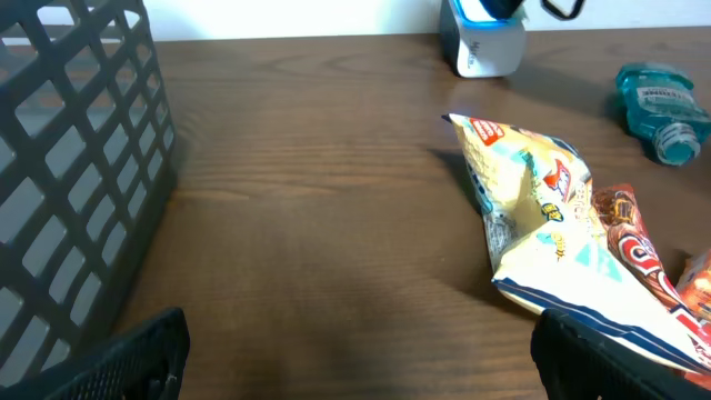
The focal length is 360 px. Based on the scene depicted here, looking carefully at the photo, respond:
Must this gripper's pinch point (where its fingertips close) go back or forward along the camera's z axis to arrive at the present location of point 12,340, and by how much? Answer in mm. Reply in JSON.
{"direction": "forward", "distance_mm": 40}

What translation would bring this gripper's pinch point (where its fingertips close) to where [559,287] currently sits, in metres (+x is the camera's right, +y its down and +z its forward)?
(0.102, 0.010, 0.085)

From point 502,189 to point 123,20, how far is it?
263mm

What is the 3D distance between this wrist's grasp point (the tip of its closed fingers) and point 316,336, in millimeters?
145

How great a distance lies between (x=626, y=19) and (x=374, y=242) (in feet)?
2.13

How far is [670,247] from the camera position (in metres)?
0.29

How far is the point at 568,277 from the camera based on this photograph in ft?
0.60

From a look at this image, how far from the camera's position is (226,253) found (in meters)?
0.27

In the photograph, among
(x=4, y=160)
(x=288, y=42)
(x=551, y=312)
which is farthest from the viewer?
(x=288, y=42)

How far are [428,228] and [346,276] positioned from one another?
8.0 cm

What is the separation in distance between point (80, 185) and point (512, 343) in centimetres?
26.5

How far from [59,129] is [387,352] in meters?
0.21

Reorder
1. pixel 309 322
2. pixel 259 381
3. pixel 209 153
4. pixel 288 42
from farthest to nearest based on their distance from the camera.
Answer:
pixel 288 42
pixel 209 153
pixel 309 322
pixel 259 381

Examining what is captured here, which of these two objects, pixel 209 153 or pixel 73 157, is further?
pixel 209 153

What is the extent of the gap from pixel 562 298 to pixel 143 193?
0.867 ft

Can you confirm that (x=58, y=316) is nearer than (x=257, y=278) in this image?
Yes

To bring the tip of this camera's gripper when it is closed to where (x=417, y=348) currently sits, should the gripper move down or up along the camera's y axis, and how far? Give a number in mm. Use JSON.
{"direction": "down", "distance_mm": 58}

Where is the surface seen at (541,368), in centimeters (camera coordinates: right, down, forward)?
(4.7, 4.3, 9.2)

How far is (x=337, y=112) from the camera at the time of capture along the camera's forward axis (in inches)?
16.05

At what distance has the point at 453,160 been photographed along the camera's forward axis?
35.4 cm

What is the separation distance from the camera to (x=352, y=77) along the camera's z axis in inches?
18.33

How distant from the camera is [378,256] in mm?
272

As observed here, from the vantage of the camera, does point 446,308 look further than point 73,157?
Yes

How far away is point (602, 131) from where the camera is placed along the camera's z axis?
1.306 ft

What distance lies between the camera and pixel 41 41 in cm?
14.5

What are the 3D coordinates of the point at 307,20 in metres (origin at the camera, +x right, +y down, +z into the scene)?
(-0.077, -0.273, 0.544)

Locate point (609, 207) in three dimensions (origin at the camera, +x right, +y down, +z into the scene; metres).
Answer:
(0.198, 0.005, 0.281)
